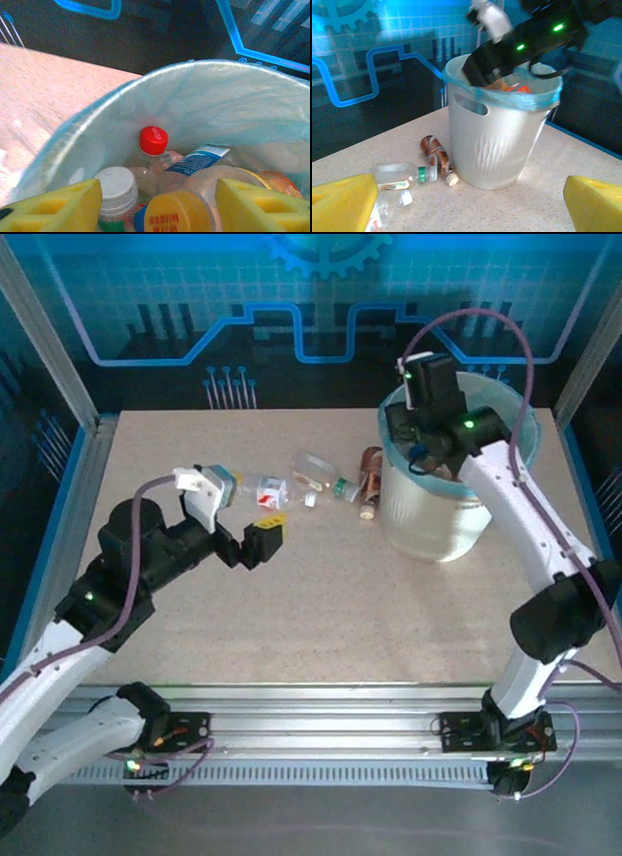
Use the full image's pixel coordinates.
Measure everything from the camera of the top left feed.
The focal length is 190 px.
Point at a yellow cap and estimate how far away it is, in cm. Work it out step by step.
Pixel: (177, 212)
Edge pixels: (145, 210), (208, 210)
Size in pixels = 208 - 145 = 63 px
Physical size: about 3.1 cm
Distance = focal length * physical size / size in pixels = 190 * 3.1 / 63 = 9.3 cm
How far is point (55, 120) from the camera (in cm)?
41.0
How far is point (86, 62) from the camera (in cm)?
49.3
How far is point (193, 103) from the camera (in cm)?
20.0
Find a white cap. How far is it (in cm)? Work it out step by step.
Pixel: (115, 188)
Edge pixels: (113, 167), (120, 213)
Size in pixels = sqrt((120 - 113)^2 + (213 - 167)^2) = 47 px
Physical size: about 3.9 cm
Distance = focal length * physical size / size in pixels = 190 * 3.9 / 47 = 15.8 cm
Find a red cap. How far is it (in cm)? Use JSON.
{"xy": [154, 141], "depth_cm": 19.1}
